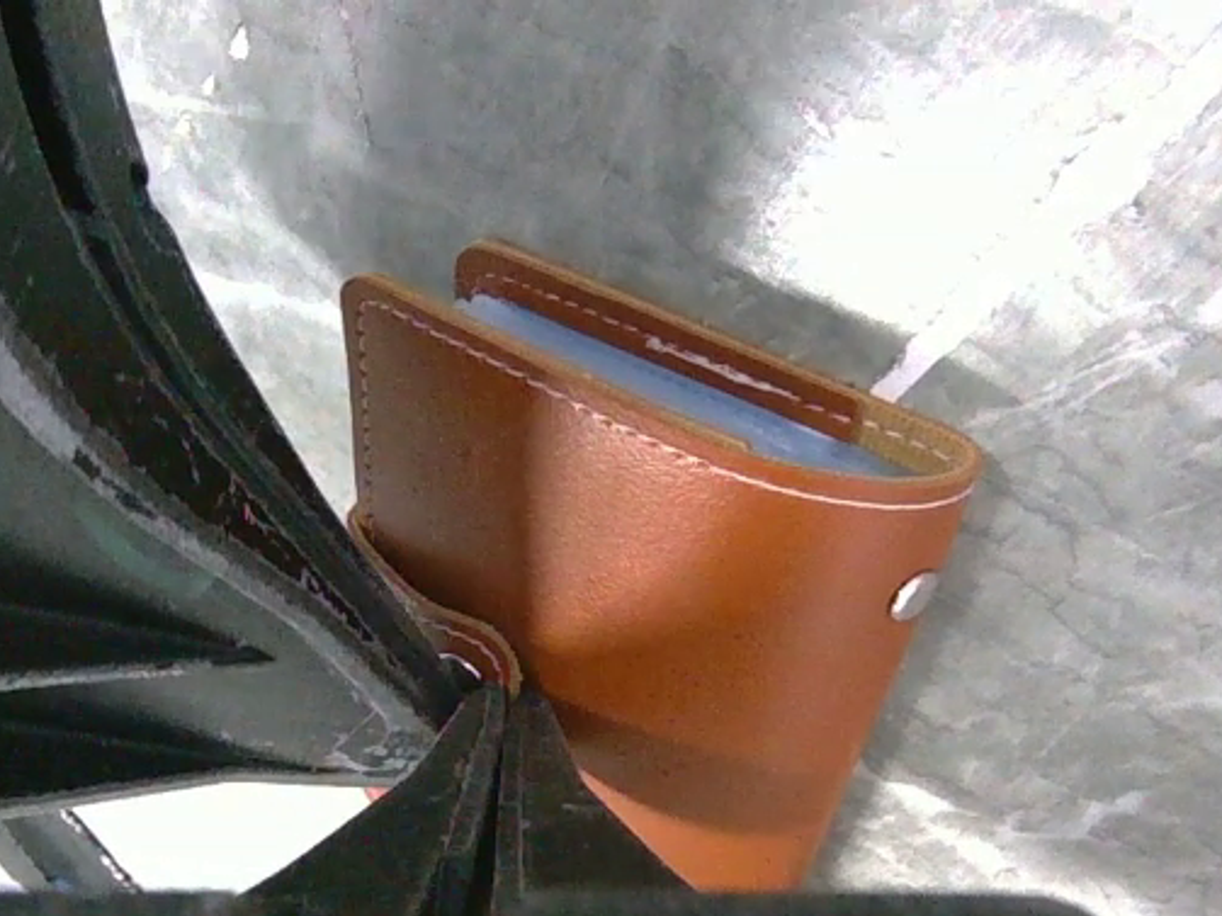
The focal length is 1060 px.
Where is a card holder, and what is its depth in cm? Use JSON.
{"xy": [654, 521], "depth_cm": 11.9}
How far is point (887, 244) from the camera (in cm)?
10.9
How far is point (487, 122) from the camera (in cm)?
13.1
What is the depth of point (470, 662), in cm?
14.6
